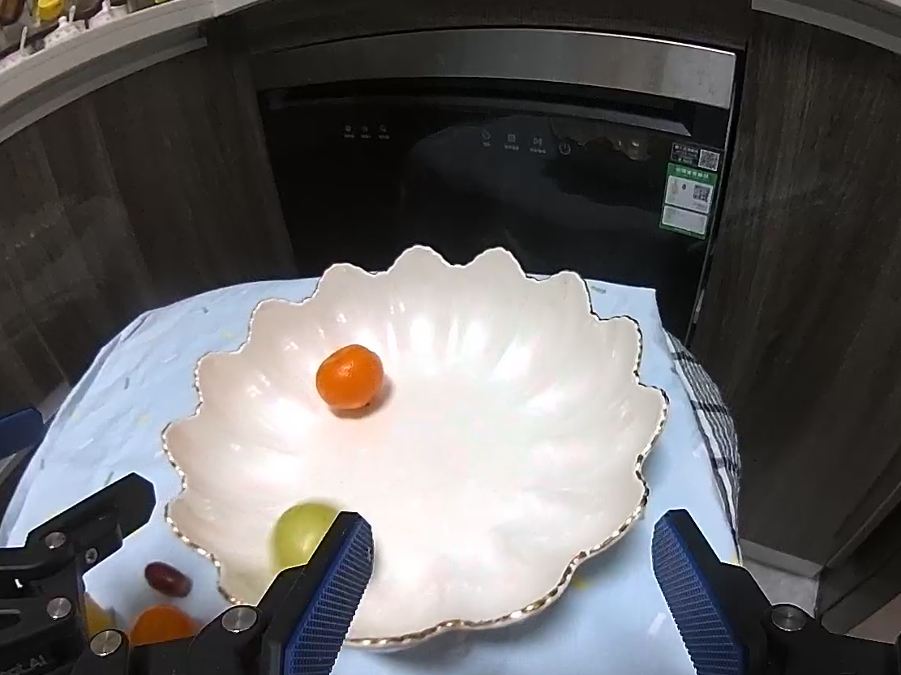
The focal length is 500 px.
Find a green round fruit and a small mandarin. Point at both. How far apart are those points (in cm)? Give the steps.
Green round fruit: pixel (298, 531), depth ≈ 21.7 cm
Small mandarin: pixel (349, 379), depth ≈ 30.3 cm
Offset in the image plane ≈ 7.3 cm
Depth offset = 30.3 − 21.7 = 8.6 cm
Straight-line distance = √(offset in the image plane² + depth offset²) = √(7.3² + 8.6²) = 11.3 cm
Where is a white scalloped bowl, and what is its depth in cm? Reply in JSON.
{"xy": [505, 444], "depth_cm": 31.1}
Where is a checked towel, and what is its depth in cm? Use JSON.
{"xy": [716, 428], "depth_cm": 32.1}
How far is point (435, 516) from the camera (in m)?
0.275
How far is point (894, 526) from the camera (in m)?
0.480
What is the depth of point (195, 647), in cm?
6.1
